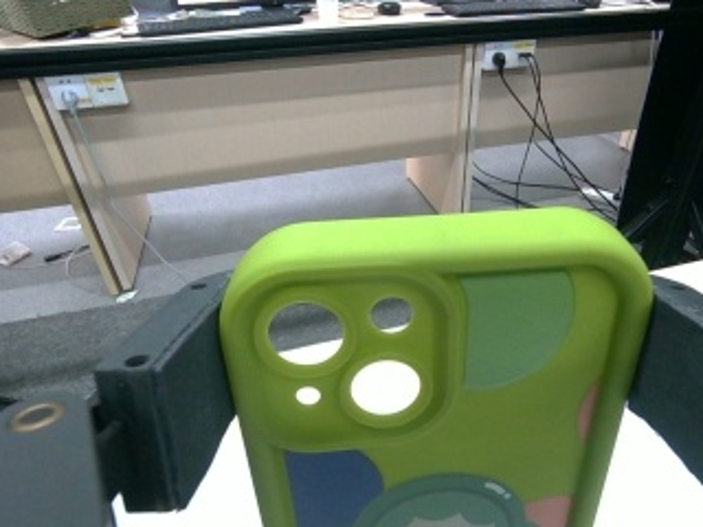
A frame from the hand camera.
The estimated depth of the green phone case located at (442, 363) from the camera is 8 cm.
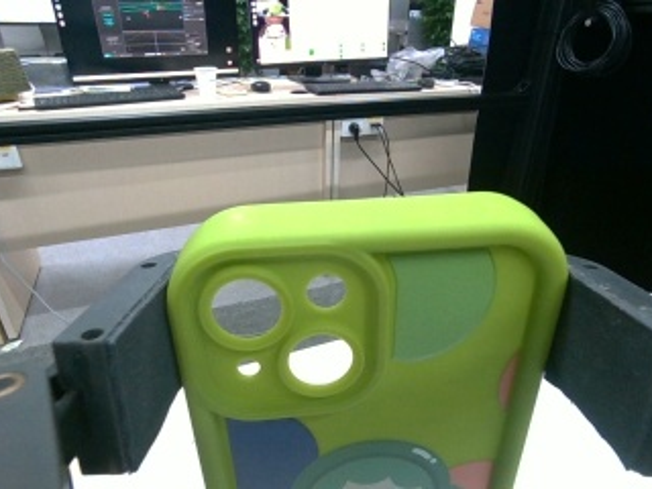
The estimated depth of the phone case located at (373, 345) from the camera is 8 cm.
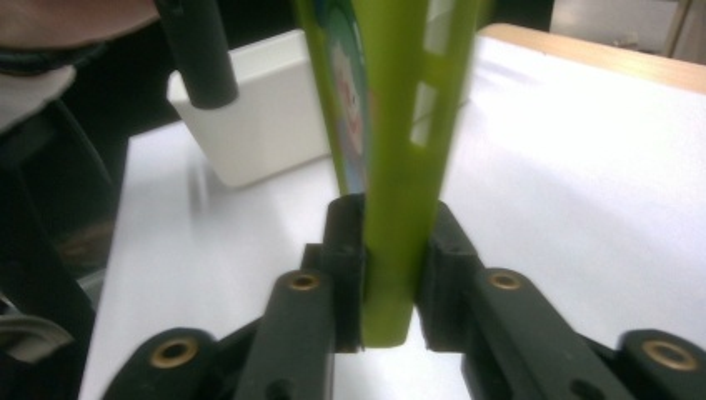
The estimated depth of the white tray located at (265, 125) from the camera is 31 cm.
